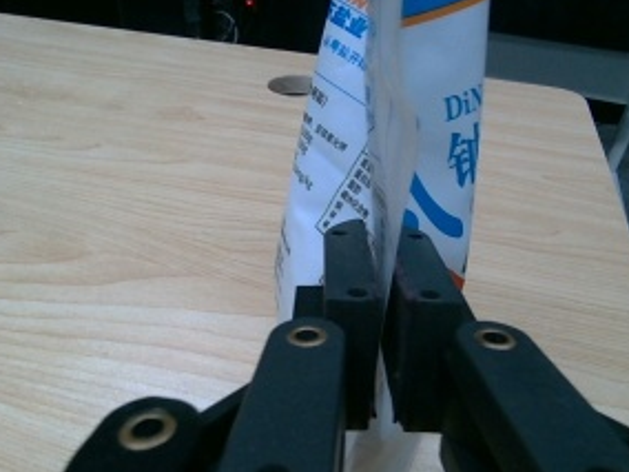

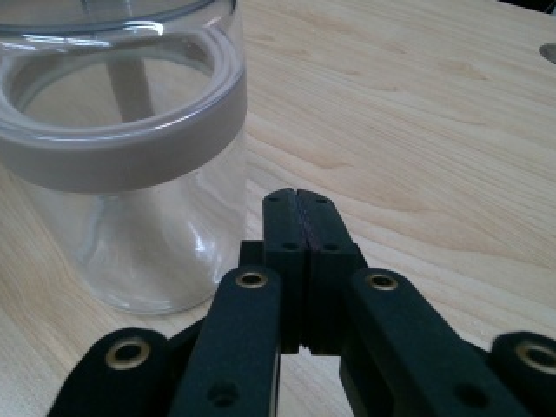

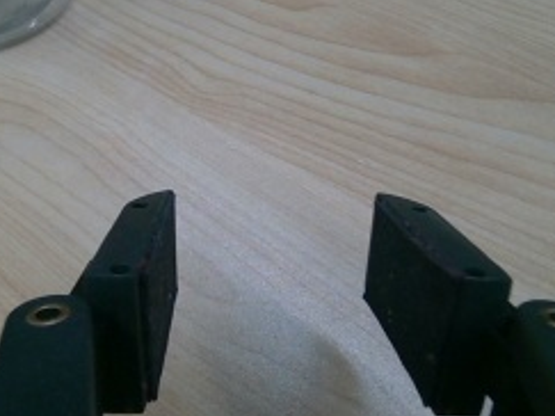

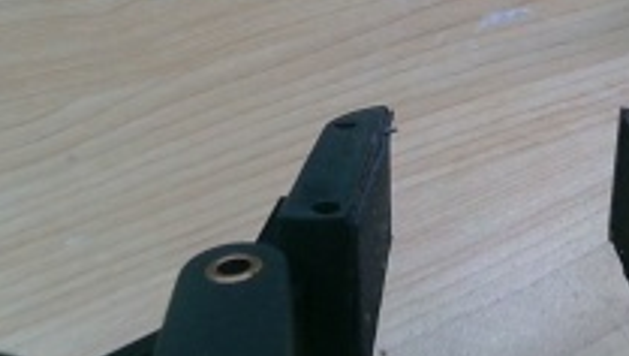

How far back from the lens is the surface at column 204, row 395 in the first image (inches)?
7.2 in

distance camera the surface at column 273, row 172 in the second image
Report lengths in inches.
8.5 in

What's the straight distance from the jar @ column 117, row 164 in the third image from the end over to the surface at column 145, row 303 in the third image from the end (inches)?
3.1 in

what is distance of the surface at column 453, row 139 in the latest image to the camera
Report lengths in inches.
7.5 in

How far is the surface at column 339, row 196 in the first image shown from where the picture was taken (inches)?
4.9 in

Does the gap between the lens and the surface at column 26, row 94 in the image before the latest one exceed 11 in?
no

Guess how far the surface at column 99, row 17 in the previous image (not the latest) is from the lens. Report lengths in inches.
7.7 in

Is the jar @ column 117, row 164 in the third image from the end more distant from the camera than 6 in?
no

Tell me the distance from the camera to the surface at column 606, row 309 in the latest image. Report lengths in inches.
5.8 in

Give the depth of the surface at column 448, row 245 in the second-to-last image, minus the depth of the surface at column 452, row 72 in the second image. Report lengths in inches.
-8.6 in

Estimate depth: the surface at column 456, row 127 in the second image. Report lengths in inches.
10.0 in

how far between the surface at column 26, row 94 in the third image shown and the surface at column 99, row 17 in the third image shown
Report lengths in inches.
2.0 in

